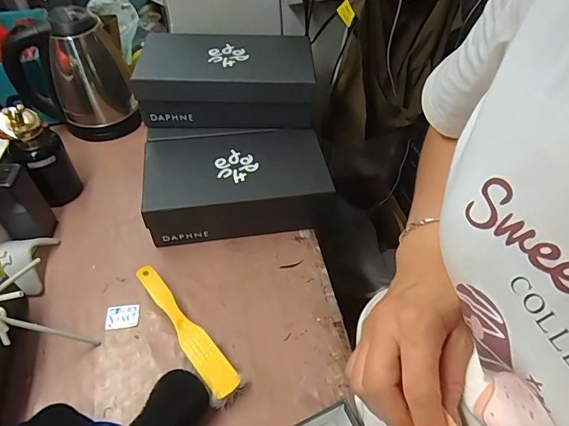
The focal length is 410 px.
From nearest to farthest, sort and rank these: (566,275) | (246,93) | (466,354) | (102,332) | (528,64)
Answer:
(566,275) → (528,64) → (466,354) → (102,332) → (246,93)

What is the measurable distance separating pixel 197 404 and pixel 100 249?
0.324 metres

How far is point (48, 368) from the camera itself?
547mm

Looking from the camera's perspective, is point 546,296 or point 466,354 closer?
point 546,296

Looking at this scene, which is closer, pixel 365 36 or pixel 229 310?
pixel 229 310

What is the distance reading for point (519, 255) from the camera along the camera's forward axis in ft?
0.694

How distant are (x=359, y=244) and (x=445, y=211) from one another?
92.2cm

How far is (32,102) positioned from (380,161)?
863 millimetres

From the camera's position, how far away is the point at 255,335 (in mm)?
585

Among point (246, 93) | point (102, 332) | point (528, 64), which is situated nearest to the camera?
point (528, 64)

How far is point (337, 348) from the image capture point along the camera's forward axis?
1.884ft

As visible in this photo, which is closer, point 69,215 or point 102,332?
point 102,332

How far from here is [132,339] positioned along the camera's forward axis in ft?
1.886

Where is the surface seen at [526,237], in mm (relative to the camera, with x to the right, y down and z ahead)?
(123, 12, 208)

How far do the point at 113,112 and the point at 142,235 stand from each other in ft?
0.976

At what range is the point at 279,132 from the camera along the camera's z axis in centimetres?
72.8

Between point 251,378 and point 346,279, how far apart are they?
67.8cm

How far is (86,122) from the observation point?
0.795 meters

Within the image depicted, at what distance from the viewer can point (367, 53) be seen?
804mm

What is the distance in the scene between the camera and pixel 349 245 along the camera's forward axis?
117.9 cm

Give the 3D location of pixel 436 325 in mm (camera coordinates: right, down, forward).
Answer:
(94, 69, 252)

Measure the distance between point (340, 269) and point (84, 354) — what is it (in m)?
0.761

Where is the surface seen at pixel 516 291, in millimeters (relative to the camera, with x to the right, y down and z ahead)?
(119, 40, 210)
